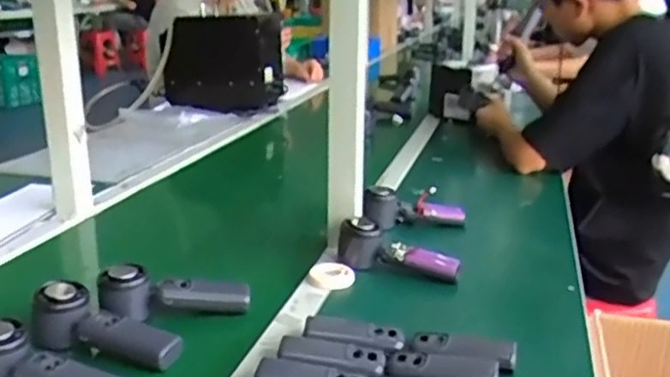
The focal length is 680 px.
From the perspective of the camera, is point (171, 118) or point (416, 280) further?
point (171, 118)

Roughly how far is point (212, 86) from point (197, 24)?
191 millimetres

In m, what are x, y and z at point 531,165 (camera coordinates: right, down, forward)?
(0.385, -0.045, 1.329)

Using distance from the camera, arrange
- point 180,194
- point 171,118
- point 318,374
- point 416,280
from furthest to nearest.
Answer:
point 180,194 > point 171,118 > point 416,280 > point 318,374

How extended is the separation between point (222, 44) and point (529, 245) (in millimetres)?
963

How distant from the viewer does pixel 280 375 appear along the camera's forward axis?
2.027 feet

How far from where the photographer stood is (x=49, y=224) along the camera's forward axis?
1012 millimetres

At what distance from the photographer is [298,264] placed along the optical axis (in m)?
1.04

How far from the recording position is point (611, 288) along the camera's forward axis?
4.708 ft

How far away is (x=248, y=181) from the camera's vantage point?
1866mm

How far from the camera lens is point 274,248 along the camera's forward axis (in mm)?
1117

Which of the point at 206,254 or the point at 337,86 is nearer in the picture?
the point at 337,86

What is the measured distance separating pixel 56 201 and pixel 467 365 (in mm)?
703

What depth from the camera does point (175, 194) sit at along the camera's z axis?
66.23 inches

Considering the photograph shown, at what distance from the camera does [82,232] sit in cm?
107.3

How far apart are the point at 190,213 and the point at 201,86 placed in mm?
333

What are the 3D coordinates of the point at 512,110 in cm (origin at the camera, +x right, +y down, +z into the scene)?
(50.0, -21.8, 190.7)

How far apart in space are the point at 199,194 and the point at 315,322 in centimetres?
113.4

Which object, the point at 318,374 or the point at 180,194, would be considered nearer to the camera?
the point at 318,374

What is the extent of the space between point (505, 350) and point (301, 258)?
42.9 cm

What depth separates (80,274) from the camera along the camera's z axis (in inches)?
42.53

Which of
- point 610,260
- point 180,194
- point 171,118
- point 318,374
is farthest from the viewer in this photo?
point 180,194

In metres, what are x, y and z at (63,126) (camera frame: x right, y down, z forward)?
(-0.403, -0.092, 1.006)
